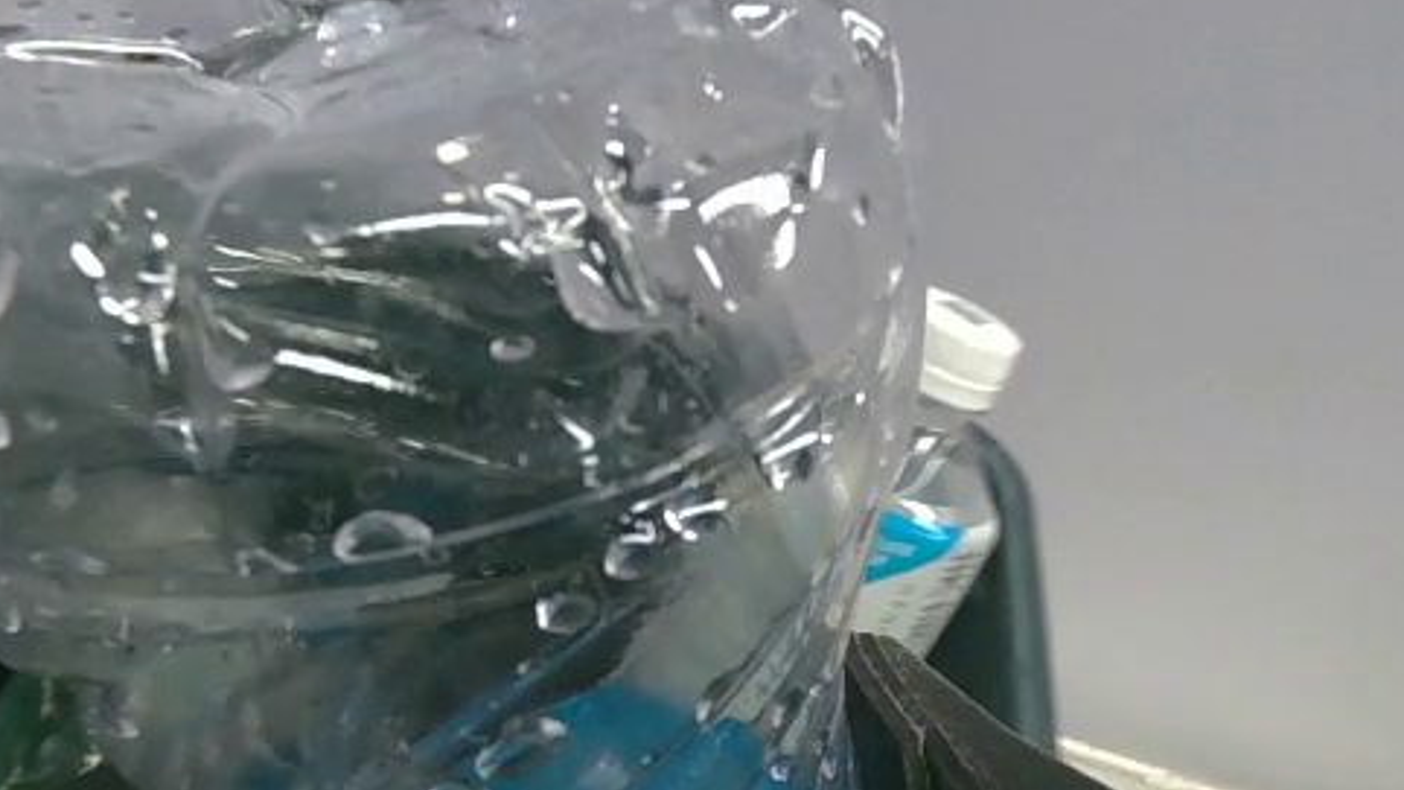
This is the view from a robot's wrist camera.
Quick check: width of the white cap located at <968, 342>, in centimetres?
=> I'd put it at 2.2 cm.
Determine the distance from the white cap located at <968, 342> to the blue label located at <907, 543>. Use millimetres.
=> Looks like 46 mm.
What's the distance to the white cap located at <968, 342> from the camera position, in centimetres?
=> It's 28.0 cm away.
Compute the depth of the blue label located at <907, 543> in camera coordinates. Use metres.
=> The depth is 0.280 m.
